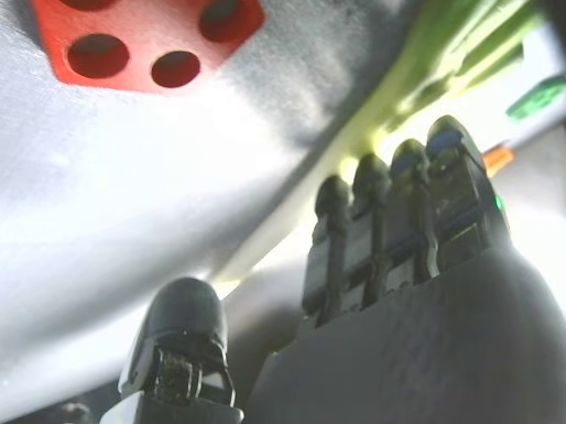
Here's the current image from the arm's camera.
the surface at (224, 271)/the surface at (312, 172) farther from lens	The surface at (224, 271)
d(the surface at (340, 39), the surface at (312, 172))	9.8 cm
straight-line distance the surface at (224, 271) to the surface at (300, 173)	17.4 cm
the surface at (373, 87) depth value	15.4 cm
depth diff the surface at (248, 182) - the surface at (259, 47)	8.4 cm
